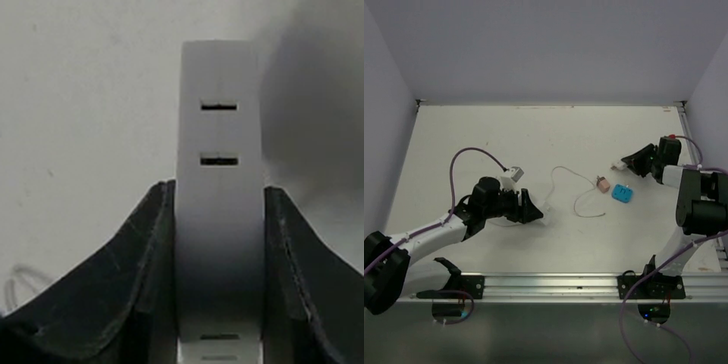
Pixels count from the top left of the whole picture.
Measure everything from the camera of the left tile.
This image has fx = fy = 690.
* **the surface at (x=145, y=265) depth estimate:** 100 millimetres.
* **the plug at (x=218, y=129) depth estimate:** 132 millimetres.
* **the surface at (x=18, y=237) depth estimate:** 342 millimetres.
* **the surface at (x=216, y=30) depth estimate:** 183 millimetres.
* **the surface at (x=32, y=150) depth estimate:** 295 millimetres.
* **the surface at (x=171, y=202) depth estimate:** 129 millimetres.
